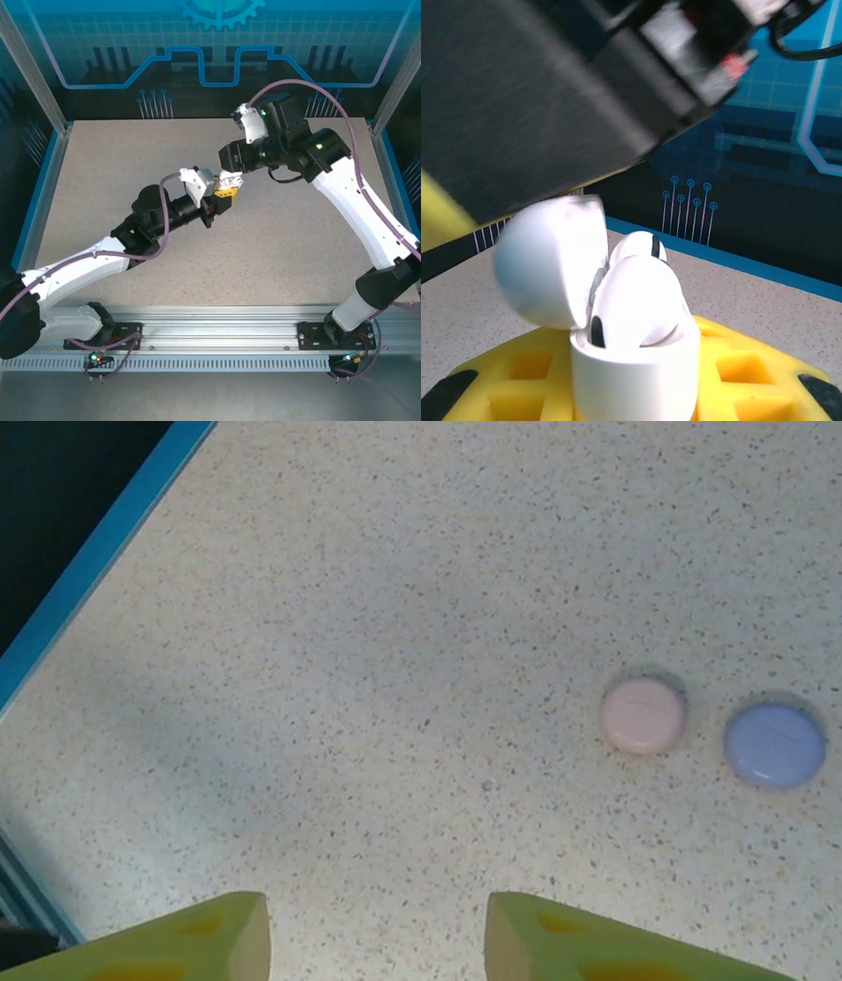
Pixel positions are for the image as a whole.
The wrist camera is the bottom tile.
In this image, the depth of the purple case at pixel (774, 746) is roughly 0.357 meters.
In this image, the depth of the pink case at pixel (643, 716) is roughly 0.391 meters.
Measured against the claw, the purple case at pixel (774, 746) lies right.
